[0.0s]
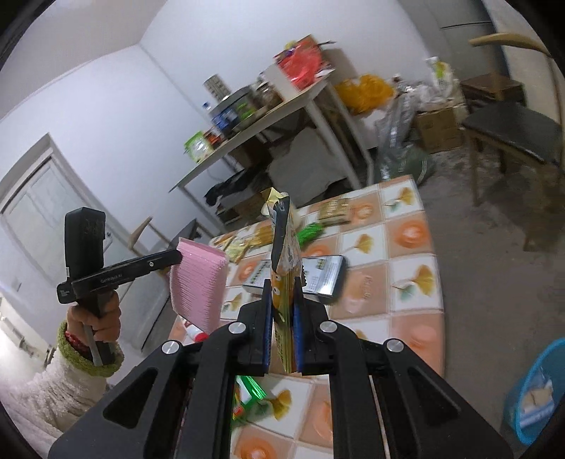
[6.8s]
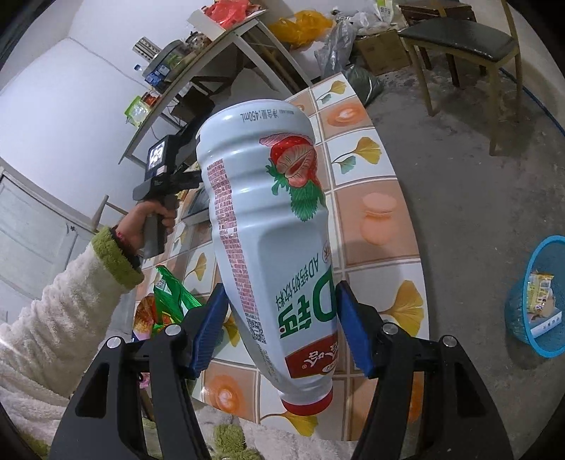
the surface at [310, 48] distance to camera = 4 ft
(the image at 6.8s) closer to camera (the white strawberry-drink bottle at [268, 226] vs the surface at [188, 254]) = The white strawberry-drink bottle at [268, 226]
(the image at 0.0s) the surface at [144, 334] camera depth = 5 ft
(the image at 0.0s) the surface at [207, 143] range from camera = 4 ft
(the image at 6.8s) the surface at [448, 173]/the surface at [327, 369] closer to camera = The surface at [327, 369]
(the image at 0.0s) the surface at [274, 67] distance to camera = 2 ft
